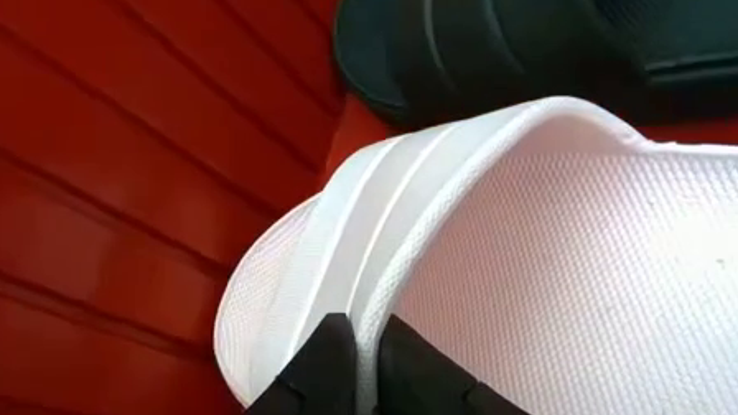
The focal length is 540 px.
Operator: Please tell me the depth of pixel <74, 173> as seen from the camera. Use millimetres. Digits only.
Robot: 160
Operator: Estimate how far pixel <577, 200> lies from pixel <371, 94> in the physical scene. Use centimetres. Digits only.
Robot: 11.6
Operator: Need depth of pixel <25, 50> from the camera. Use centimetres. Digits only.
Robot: 15.0
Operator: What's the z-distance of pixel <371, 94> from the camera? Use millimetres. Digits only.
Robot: 238
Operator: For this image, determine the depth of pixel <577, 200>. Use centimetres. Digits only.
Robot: 14.6
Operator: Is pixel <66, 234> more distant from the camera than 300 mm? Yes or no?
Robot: No
